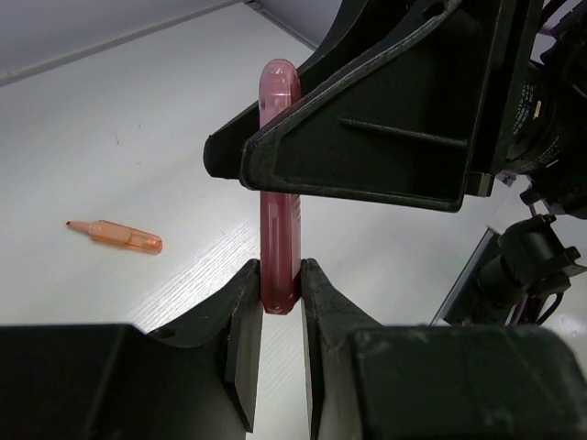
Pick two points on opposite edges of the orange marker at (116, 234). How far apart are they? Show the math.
Real span ≈ 11.8 cm
Edges: (67, 222), (161, 245)
Apparent span = √((161 − 67)² + (245 − 222)²) = 97 px
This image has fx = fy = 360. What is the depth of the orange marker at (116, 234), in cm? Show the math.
Depth = focal length × real span / apparent span = 360 × 11.8 / 97 = 43.8 cm
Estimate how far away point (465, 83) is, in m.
0.116
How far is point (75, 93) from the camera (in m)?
0.552
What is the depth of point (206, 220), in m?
0.487
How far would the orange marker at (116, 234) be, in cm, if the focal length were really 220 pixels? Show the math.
Depth = focal length × real span / apparent span = 220 × 11.8 / 97 = 26.8 cm
